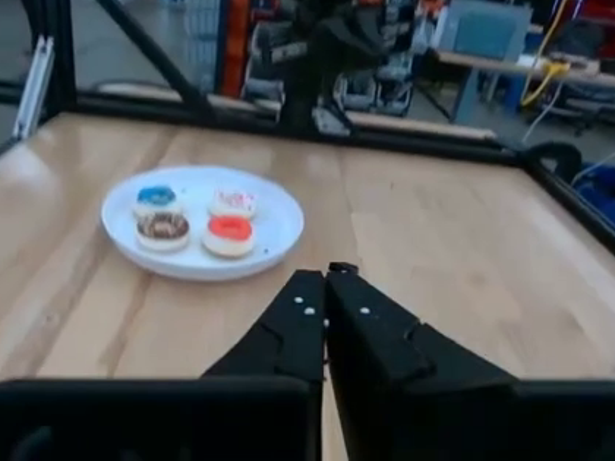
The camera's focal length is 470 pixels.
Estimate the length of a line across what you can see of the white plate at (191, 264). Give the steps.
Physical size ≈ 18.5 cm
Edges: (104, 223), (303, 223)
Apparent size = 303 - 104 = 199 px
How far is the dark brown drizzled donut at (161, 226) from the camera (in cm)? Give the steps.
Physical size ≈ 4.5 cm
Edges: (138, 226), (188, 226)
Apparent size = 188 - 138 = 50 px
Distance = focal length × physical size / apparent size = 470 × 4.5 / 50 = 42.3 cm
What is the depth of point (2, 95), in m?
0.73
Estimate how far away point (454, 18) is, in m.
2.17
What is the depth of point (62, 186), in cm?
51.4
